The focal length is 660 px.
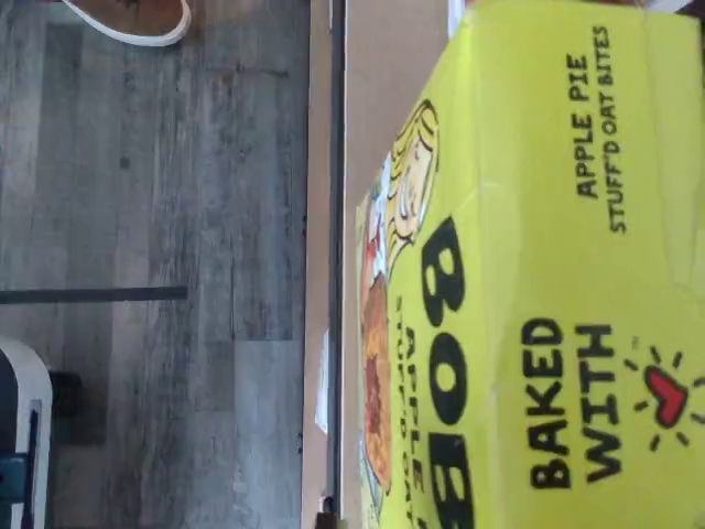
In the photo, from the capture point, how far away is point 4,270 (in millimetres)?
956

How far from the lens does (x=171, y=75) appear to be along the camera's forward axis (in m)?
1.04

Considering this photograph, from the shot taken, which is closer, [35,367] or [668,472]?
[668,472]

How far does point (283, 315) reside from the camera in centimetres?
99.0

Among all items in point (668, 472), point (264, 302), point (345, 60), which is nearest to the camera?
point (668, 472)

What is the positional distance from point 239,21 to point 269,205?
1.004 feet

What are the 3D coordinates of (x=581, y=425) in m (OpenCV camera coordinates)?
(0.038, 0.026, 0.114)

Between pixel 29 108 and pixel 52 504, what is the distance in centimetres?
57.4

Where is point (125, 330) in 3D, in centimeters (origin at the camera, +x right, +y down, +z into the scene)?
(-34.1, 7.7, 95.9)

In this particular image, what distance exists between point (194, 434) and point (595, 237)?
900 mm

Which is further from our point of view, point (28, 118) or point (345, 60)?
point (28, 118)

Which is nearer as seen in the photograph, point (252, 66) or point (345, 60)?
point (345, 60)

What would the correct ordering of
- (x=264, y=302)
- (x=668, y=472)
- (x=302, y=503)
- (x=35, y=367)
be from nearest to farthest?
(x=668, y=472)
(x=35, y=367)
(x=302, y=503)
(x=264, y=302)

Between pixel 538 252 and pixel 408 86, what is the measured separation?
18.6 centimetres

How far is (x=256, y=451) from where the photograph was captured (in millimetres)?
950

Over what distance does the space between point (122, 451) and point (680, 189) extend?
931mm

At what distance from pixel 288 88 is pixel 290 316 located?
363 mm

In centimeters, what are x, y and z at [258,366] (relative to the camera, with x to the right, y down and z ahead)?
(-15.2, 13.2, 97.2)

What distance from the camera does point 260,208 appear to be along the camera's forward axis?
101.5 centimetres

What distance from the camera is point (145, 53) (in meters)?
1.04

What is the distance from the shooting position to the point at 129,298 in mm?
968

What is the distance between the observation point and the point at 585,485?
0.371ft

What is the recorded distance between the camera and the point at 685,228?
0.12 m
